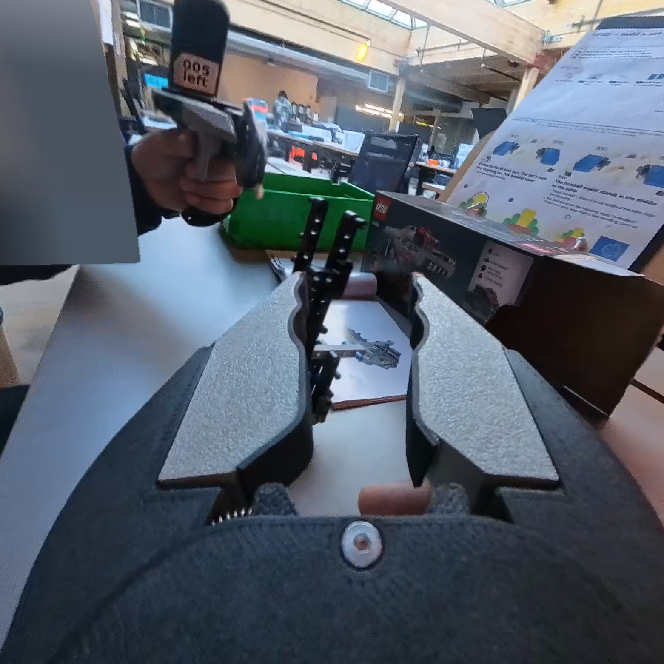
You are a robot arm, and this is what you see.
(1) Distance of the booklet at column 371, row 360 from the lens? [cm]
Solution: 35.8
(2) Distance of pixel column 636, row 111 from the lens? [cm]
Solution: 38.7
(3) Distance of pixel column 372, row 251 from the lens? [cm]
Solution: 49.6
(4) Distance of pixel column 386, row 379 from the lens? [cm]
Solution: 33.5
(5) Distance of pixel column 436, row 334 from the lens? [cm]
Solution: 9.7
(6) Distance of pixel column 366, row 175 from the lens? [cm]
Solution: 190.1
